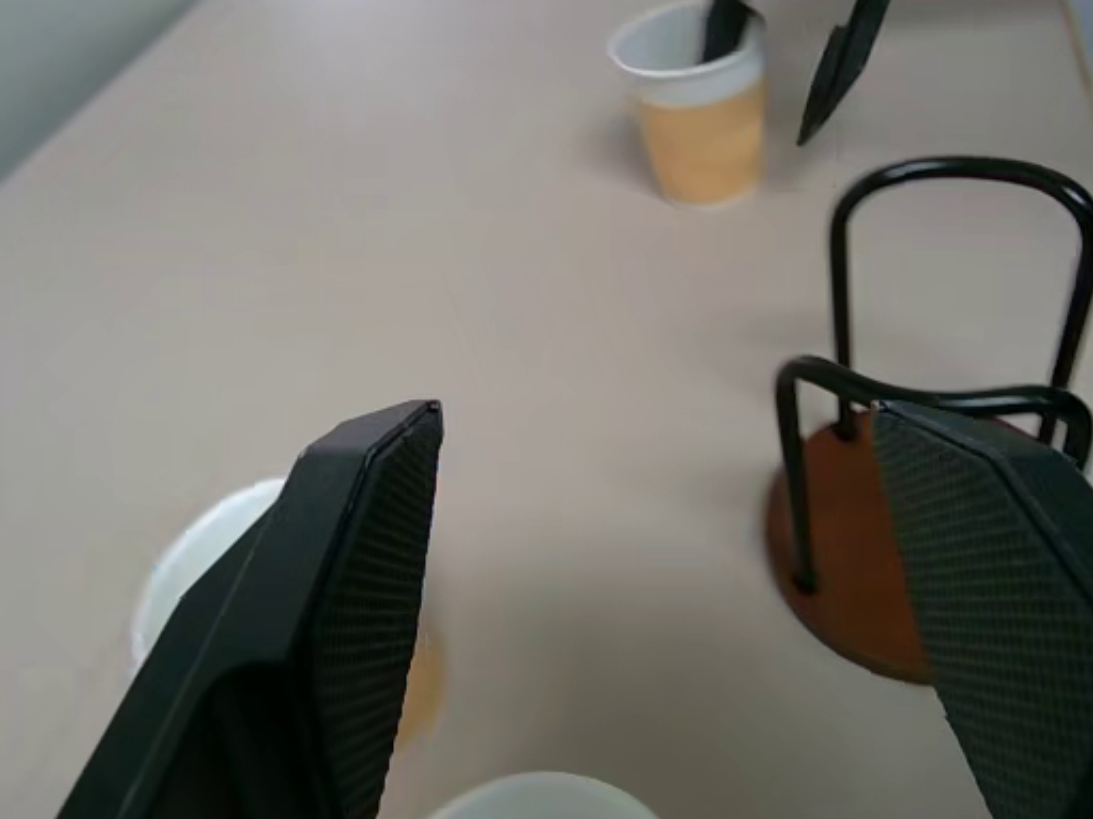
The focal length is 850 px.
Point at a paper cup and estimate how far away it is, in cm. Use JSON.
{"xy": [702, 112], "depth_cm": 38.1}
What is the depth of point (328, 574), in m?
0.067
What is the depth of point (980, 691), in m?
0.079
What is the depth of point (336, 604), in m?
0.066
